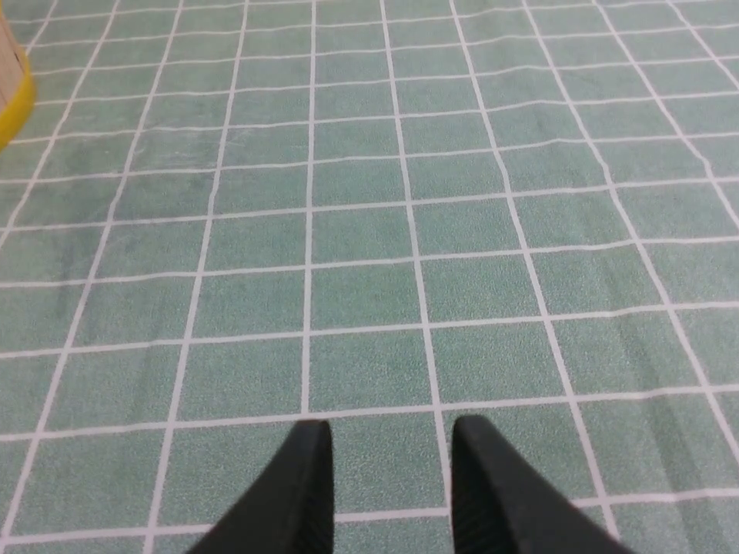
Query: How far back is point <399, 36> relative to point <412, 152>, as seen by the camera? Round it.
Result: 9 centimeters.
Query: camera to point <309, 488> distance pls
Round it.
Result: 9 centimeters.
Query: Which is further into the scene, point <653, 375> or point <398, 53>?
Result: Point <398, 53>.
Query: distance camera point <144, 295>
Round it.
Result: 30 centimeters.
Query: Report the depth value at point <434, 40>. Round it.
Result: 46 centimeters.
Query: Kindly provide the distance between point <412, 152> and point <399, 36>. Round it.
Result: 13 centimeters.
